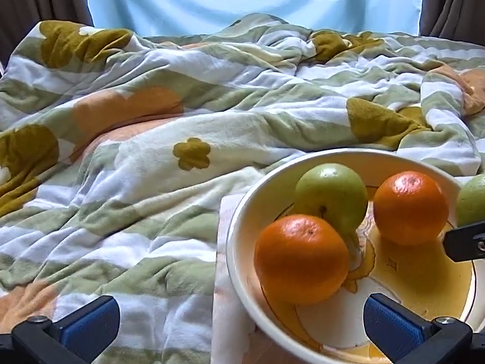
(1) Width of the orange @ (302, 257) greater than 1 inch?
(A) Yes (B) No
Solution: A
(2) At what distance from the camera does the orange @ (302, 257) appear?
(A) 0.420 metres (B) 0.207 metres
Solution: B
